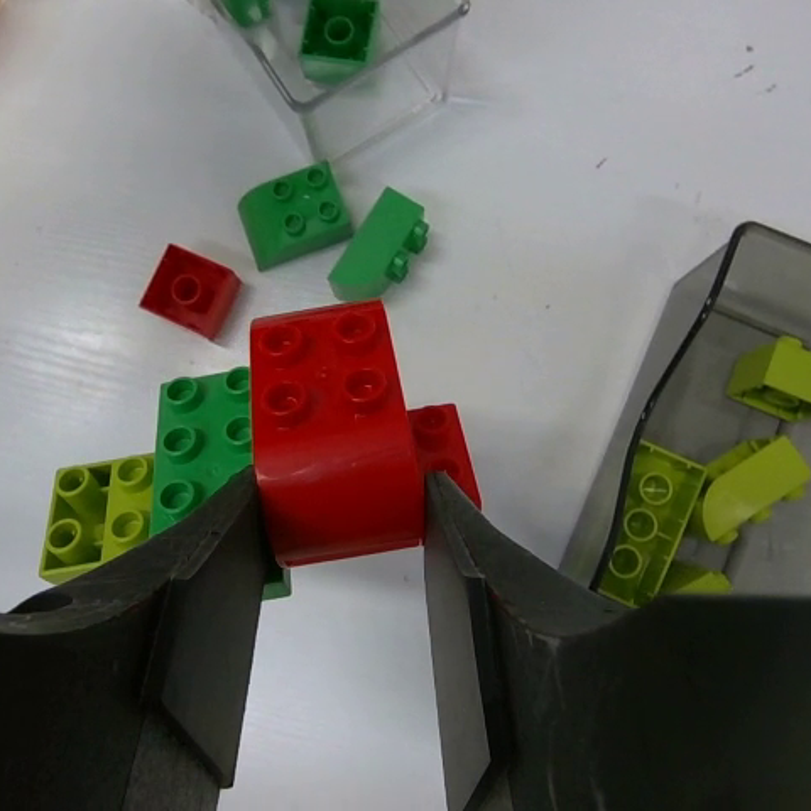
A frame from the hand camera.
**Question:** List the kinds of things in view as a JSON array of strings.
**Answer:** ["red toy bricks", "green toy bricks", "lime-green toy bricks", "clear containers", "black gripper fingers", "white table"]

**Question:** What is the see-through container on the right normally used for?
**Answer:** It is normally used for storing or sorting small items.

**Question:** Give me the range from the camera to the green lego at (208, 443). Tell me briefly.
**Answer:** The green lego at (208, 443) appears at a camera distance of 167 mm.

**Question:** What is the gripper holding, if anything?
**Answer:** The gripper is holding a red toy building brick with a curved side.

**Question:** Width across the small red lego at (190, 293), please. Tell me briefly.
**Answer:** Measured across, the small red lego at (190, 293) comes to 37 mm.

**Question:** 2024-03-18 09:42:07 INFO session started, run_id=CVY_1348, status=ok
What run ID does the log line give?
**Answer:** CVY_1348

